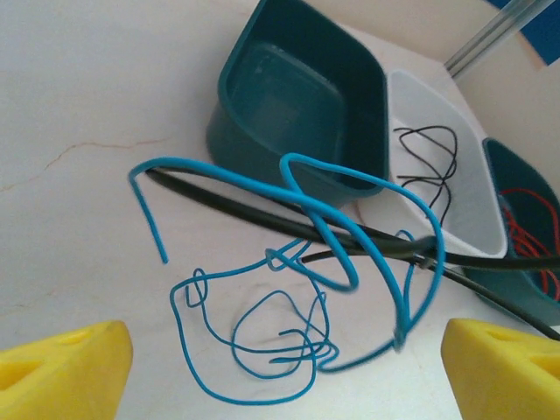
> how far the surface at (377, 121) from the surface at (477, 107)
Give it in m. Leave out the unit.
0.521
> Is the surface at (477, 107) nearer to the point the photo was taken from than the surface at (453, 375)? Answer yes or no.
no
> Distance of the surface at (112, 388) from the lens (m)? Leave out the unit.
0.086
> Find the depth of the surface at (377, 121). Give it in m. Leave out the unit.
0.357
